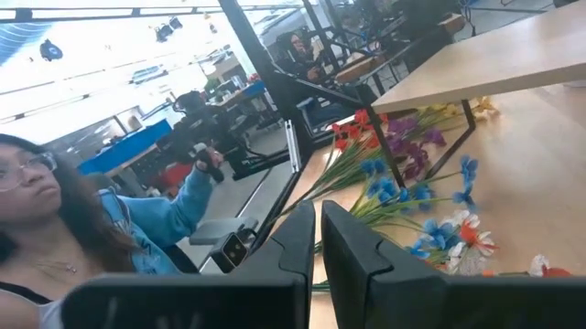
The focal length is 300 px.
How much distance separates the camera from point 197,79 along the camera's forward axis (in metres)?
4.011

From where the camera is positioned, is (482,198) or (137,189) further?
(137,189)

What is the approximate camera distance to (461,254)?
0.954 ft

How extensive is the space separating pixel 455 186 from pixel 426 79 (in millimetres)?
147

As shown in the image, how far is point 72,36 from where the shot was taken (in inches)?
123.49

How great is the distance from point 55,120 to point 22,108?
0.275 meters

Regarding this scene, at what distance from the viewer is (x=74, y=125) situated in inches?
128.80

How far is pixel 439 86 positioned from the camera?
11.94 inches

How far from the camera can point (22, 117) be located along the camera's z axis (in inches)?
118.34

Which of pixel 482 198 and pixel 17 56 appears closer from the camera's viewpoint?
pixel 482 198

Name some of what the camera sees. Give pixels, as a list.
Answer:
- blue sleeve [169,215]

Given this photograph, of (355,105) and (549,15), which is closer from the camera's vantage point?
(549,15)

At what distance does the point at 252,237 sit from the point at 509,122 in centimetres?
45.2

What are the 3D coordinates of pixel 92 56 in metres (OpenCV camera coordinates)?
(-2.246, -1.214, 3.312)

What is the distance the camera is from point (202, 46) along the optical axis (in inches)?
157.57

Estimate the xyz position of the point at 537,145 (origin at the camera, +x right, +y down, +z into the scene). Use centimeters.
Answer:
(31.2, -2.4, 38.0)

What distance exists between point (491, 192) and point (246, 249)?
1.168ft

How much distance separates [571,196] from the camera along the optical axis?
0.957ft
